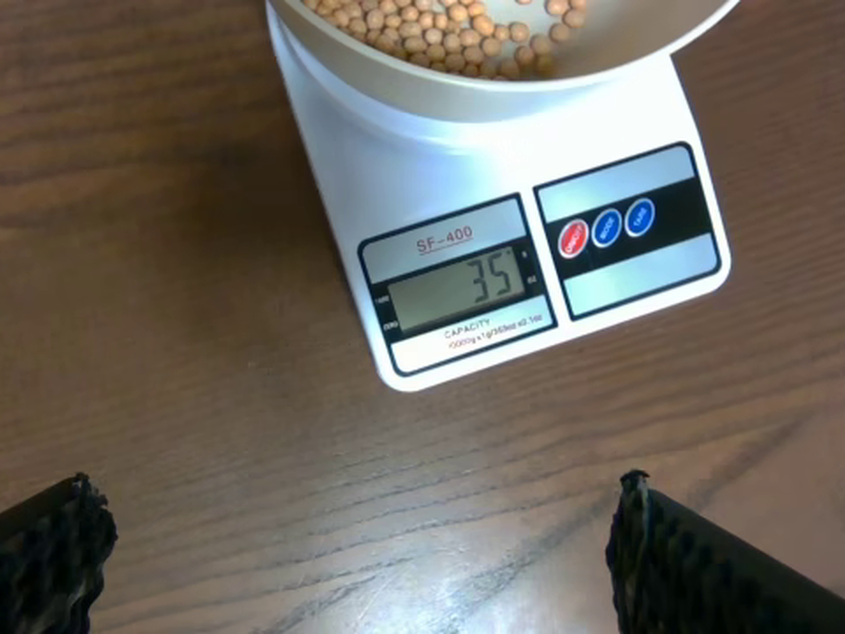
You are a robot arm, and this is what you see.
[request] Is the display rightward of where the gripper currently is? Write 1 for yes and 0 for no.
[reply] 1
[request] To aim at the white bowl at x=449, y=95, must I shift up or down in what my camera sees?
[reply] Shift up.
[request] How far ahead of the fingertips is the white bowl, measured along the gripper's pointing direction? Answer in centimetres.
[reply] Close to 9.4 cm.
[request] How much farther forward along the tool axis is the white scale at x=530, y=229 than the fingertips? Answer in centimetres.
[reply] 14.6 cm forward.
[request] Align with the white bowl: left or right?
[reply] Pretty sure it's right.
[request] What's the forward offset of the display from the fingertips along the tool axis? Answer in centimetres.
[reply] 13.6 cm along the approach axis.
[request] vertical offset of the white scale from the tool axis in the gripper's frame? Answer in centimetres.
[reply] Target offset 0.5 cm up.
